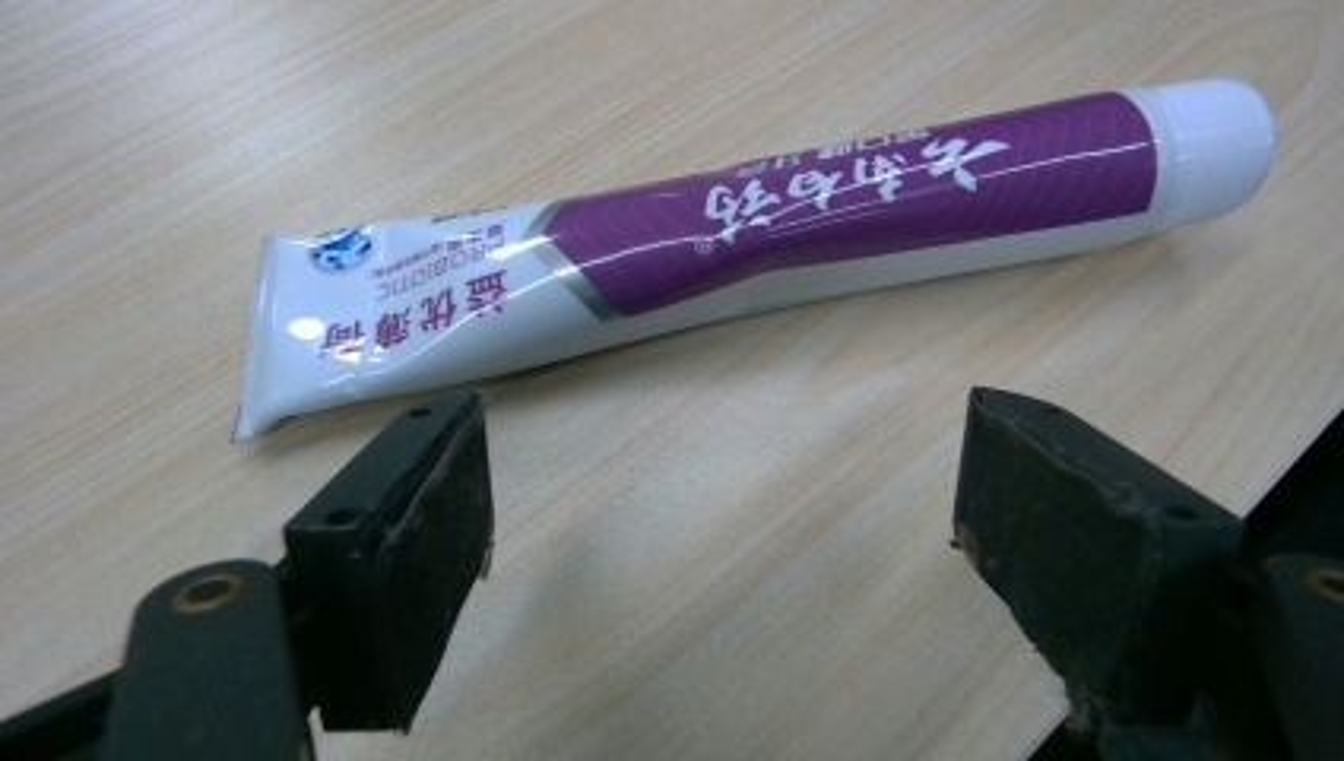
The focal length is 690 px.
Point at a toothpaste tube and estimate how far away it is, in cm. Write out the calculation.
Location: (407, 305)
Endpoints: (250, 340), (1268, 113)
Apparent size = sqrt((1268 - 250)^2 + (340 - 113)^2) = 1043 px
Physical size ≈ 19.8 cm
Depth = focal length * physical size / apparent size = 690 * 19.8 / 1043 = 13.1 cm
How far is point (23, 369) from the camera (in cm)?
14.7
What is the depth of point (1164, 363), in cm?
13.6
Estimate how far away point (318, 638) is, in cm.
6.5
